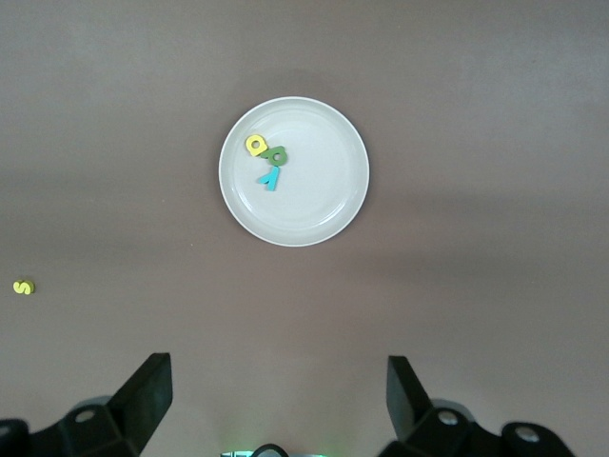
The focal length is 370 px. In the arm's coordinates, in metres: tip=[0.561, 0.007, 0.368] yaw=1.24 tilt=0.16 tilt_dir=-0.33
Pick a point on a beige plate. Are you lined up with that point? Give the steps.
Beige plate: at (314, 210)
Where the gripper would land: (296, 200)
Offset right in the picture ~ 0.025 m
Offset up in the picture ~ -0.015 m
Picture right, in the arm's axes = (cos(yaw), sin(yaw)) = (cos(1.24), sin(1.24)) = (0.325, 0.946)
Picture up, in the arm's axes = (-sin(yaw), cos(yaw)) = (-0.946, 0.325)
Move = offset right * picture right + offset up * picture up = 0.025 * (0.325, 0.946) + (-0.015) * (-0.946, 0.325) = (0.022, 0.019) m
New position = tip + move = (0.561, 0.007) + (0.022, 0.019) = (0.583, 0.026) m
Length of the move = sqrt(0.022**2 + 0.019**2) = 0.029 m
Lined up (within 0.02 m)? 0.029 >= 0.02, so no
